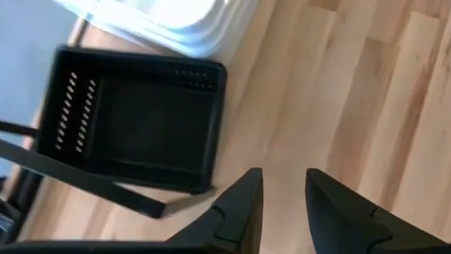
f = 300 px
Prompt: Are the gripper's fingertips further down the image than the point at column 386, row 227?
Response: No.

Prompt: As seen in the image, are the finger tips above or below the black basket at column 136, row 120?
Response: Below.

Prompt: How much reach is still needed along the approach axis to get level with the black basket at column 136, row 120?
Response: About 0.221m.

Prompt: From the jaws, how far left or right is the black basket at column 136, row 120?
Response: 0.152m left.

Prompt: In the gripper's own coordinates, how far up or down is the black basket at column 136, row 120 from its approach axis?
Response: 0.047m down.

